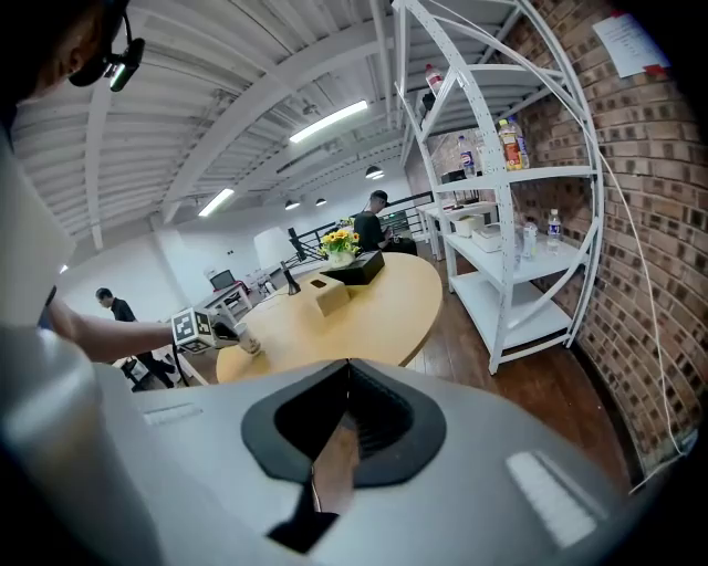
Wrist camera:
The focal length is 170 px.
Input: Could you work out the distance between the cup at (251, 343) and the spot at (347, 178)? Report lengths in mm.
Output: 5202 millimetres
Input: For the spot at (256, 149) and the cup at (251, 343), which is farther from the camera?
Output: the spot at (256, 149)
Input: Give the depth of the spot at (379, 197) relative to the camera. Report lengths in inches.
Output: 62.6 inches
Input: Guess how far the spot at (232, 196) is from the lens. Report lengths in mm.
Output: 3595 millimetres
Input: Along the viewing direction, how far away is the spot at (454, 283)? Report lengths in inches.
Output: 51.9 inches
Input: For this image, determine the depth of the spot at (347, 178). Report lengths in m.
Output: 4.550 metres
